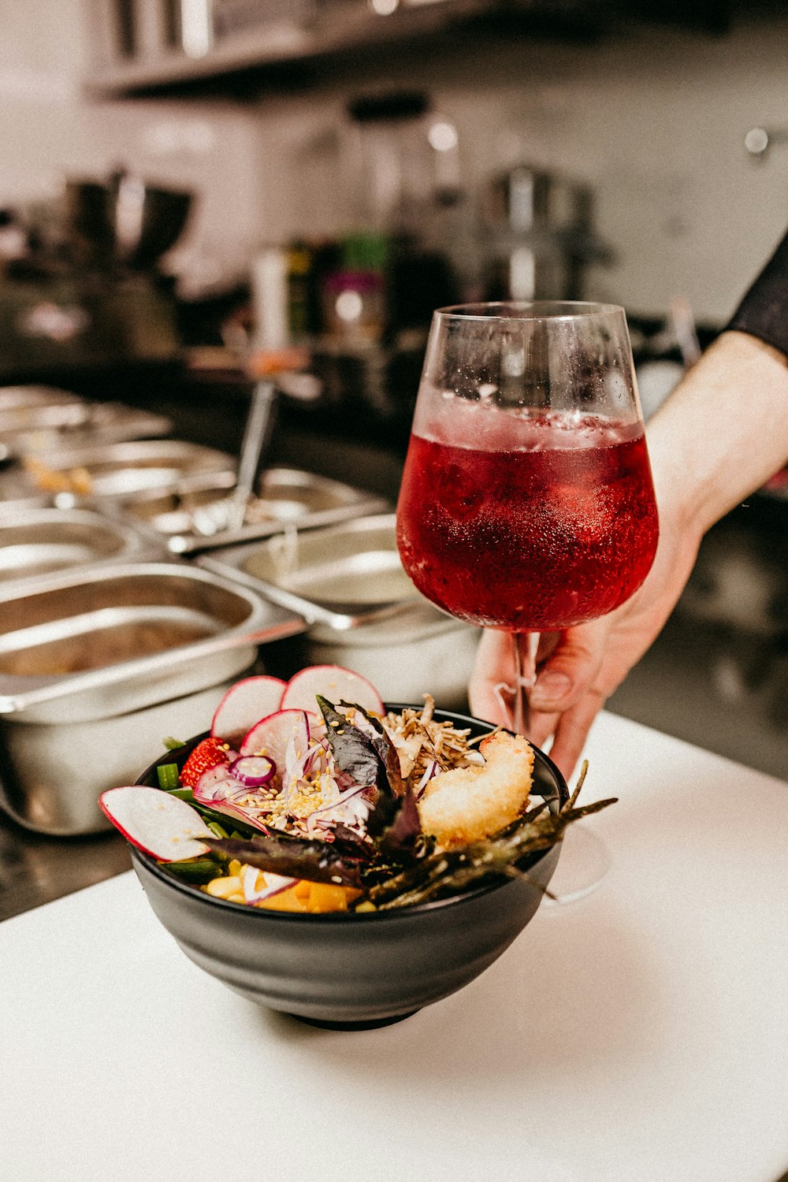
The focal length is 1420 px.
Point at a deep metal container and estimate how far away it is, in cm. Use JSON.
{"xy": [358, 607], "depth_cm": 73.2}
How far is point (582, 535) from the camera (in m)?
0.516
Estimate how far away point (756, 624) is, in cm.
94.0
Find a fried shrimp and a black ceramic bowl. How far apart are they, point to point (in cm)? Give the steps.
Fried shrimp: at (480, 792), depth ≈ 46.6 cm
Black ceramic bowl: at (352, 941), depth ≈ 42.7 cm
Gap across the image ≈ 5.7 cm
Depth gap = 46.6 - 42.7 = 3.9 cm
Distance = √(gap across the image² + depth gap²) = √(5.7² + 3.9²) = 6.9 cm
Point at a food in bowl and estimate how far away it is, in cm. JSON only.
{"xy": [342, 801], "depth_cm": 48.3}
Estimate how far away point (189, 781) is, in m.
0.517
